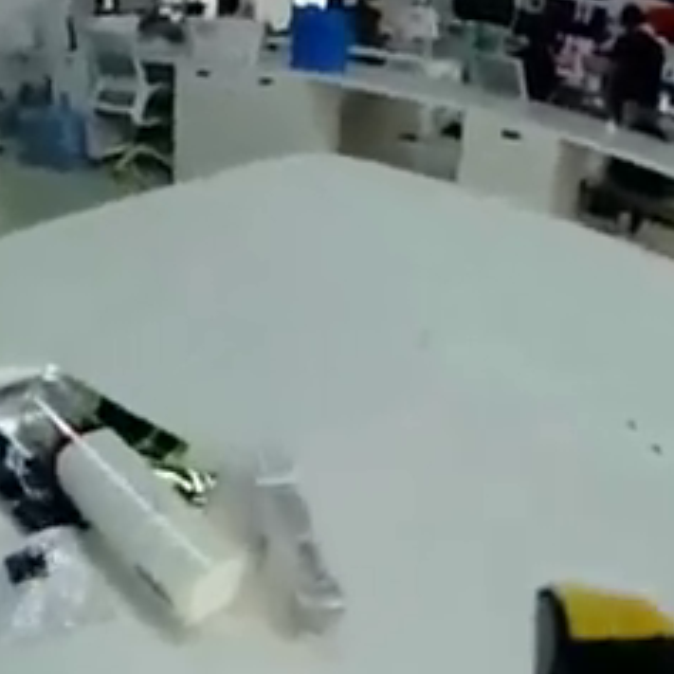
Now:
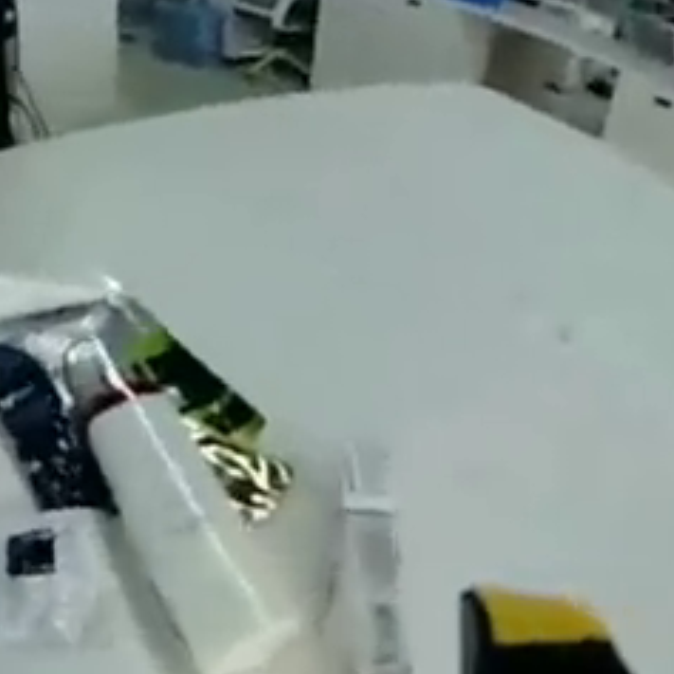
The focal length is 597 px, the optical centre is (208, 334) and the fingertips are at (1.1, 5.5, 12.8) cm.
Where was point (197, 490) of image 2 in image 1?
[145, 491]
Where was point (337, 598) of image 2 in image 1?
[269, 547]
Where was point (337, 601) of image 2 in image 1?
[269, 549]
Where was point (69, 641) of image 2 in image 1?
[71, 622]
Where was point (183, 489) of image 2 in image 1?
[133, 494]
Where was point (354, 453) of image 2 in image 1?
[259, 450]
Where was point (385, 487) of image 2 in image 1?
[290, 471]
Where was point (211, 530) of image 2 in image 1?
[164, 519]
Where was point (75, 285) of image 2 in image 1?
[12, 367]
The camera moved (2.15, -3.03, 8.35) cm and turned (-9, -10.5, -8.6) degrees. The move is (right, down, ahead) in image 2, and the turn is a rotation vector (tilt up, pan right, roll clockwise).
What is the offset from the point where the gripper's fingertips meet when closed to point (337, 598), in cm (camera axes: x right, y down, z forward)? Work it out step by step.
Same point in image 1: (269, 547)
Lens distortion: too large to triangulate
Estimated depth ≈ 20.6 cm
Right of the camera ≈ 4.8 cm
Down from the camera ≈ 10.0 cm
Offset = (right, down, depth) - fingertips = (4.8, 10.0, 20.6) - (1.1, 5.5, 12.8) = (3.7, 4.5, 7.8) cm
Between the fingers? no
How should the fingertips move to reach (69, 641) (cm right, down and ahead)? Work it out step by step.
Same point in image 1: (71, 622)
Lens distortion: large, but it has little effect on this depth
Without the rotation = (71, 622) rotated by (9, 10.5, 8.6) degrees = (156, 494)
Disparity in y = 494 - 641 = -147 px
Pixels from centre = 494 - 334 = 160 px
Depth = (focal length × move down - pixels from centre × move ahead) / disparity = (597 × (-3.03) - 160 × 8.35) / (-147) = (-1808.91 - 1336) / (-147) = -3144.91 / (-147) = 21.4 cm
Right of the camera ≈ -5.6 cm
Down from the camera ≈ 12.5 cm
Offset = (right, down, depth) - fingertips = (-5.6, 12.5, 21.4) - (1.1, 5.5, 12.8) = (-6.7, 7.0, 8.6) cm
Between the fingers? no
